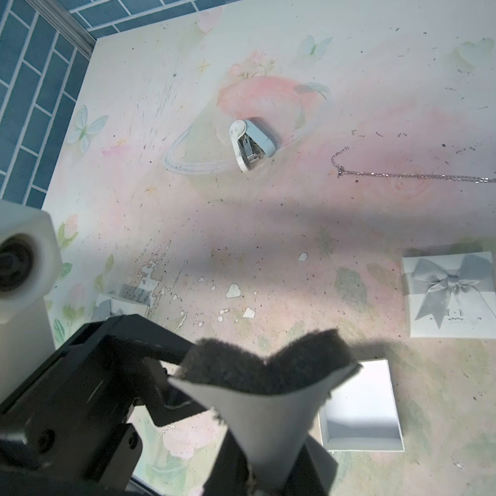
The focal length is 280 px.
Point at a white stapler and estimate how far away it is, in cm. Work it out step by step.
Pixel: (251, 143)
Opposite edges: (234, 121), (259, 159)
Size in the image = √((259 − 234)² + (159 − 121)²) = 45 px
Physical size ≈ 6.0 cm
Distance from the camera = focal length × physical size / size in the image = 280 × 6.0 / 45 = 37.3 cm
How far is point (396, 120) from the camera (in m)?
0.339
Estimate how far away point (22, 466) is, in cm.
9.2
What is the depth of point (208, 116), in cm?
45.7
